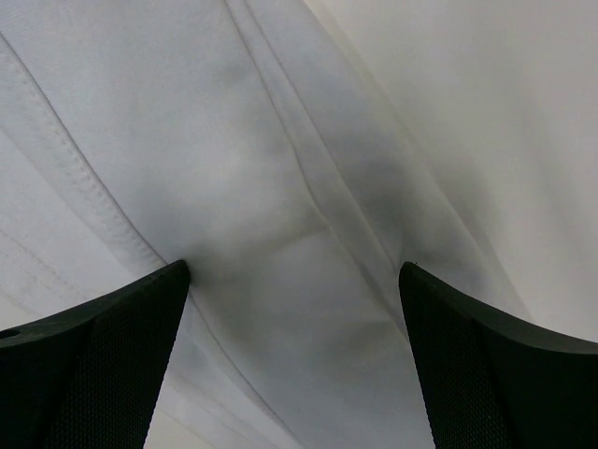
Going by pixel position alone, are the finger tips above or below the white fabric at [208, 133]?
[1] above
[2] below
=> [2]
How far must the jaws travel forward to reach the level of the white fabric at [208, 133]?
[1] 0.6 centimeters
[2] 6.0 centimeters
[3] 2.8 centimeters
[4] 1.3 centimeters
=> [3]
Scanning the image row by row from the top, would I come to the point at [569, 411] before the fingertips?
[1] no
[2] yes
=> [1]
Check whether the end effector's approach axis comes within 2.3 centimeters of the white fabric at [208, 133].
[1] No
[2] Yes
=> [1]
